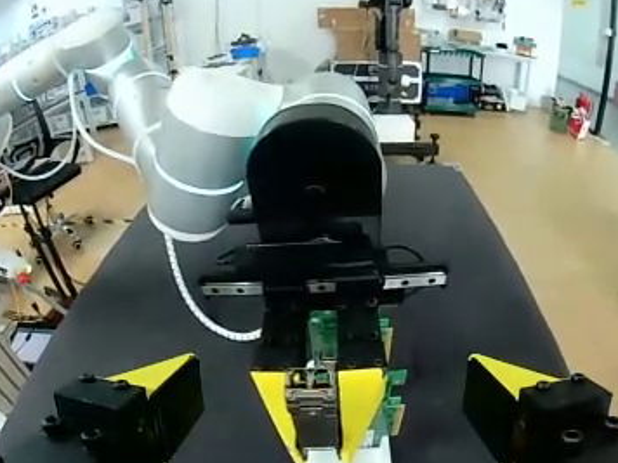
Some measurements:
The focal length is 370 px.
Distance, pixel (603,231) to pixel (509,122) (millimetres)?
roughly 1993 millimetres
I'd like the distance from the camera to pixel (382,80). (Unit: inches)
Maybe 90.8 inches.
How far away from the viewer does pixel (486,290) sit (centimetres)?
Around 45.7 centimetres.
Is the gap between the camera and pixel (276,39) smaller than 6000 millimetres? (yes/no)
yes
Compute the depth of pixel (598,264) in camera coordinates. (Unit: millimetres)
Close to 1459 millimetres.
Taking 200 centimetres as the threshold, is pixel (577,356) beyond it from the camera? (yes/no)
no
